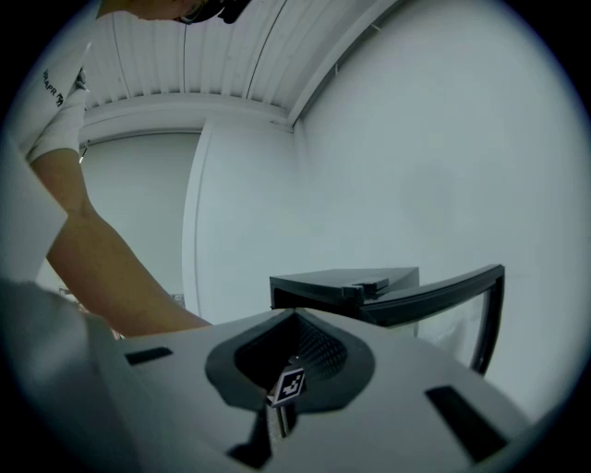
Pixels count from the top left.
the spot at (342, 232) camera depth ... 943 millimetres.
farther one between the spot at (235, 287) and the spot at (368, 219) ... The spot at (235, 287).
the spot at (275, 224) depth ... 1199 millimetres.
